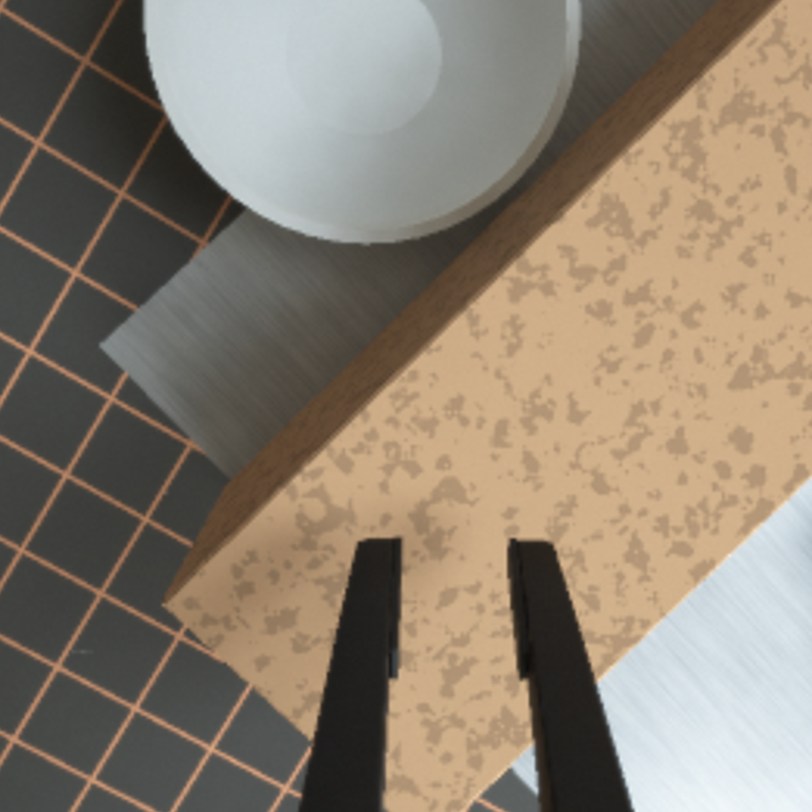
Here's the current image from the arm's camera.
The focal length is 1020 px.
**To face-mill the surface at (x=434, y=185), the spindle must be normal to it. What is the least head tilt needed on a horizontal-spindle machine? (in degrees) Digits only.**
35

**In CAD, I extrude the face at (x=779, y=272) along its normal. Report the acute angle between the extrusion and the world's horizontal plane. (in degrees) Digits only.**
90

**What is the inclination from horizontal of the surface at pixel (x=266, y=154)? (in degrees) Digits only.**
51

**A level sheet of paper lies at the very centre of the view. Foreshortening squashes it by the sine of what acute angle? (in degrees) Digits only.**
81

